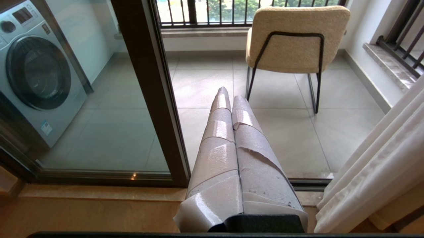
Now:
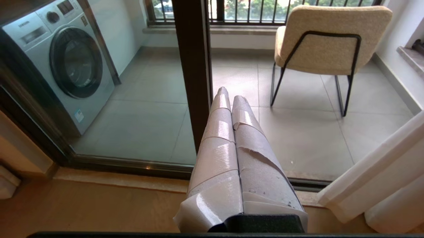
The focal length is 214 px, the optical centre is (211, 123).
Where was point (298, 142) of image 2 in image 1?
[273, 141]
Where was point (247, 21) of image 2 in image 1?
[220, 23]
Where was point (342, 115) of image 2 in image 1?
[314, 112]
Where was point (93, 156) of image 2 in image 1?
[62, 170]
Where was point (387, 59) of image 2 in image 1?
[355, 55]
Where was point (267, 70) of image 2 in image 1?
[242, 71]
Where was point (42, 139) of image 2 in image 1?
[1, 156]
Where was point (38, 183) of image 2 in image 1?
[1, 203]
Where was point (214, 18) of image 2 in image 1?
[187, 21]
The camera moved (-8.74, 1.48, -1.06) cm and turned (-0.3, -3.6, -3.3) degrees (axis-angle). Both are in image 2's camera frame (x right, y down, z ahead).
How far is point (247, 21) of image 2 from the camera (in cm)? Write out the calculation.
Match in image 1: (220, 23)
Lens distortion: small
Corrected for the turn = (220, 23) rotated by (0.3, 3.6, 3.3) degrees = (239, 22)
Parallax in x = 239 - 247 = -8 px, too small to triangulate
Depth by eye: about 220.5 cm
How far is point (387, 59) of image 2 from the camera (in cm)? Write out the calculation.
Match in image 1: (355, 55)
Lens distortion: too large to triangulate
Depth by eye: about 189.6 cm
